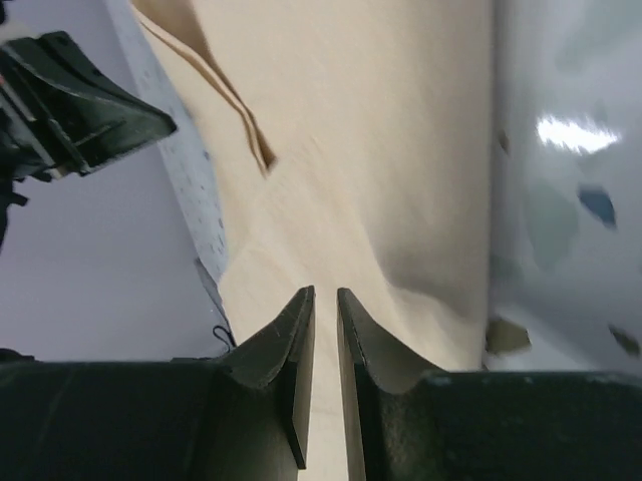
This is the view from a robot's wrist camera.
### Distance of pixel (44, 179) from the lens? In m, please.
0.376 metres.

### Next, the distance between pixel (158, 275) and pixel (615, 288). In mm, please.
875 millimetres.

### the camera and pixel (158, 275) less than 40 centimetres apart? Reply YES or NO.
NO.

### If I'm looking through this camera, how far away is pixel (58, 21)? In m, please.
0.574 metres.

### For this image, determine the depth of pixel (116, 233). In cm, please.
76.2 centimetres.

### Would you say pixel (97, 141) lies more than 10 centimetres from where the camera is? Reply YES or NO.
YES.

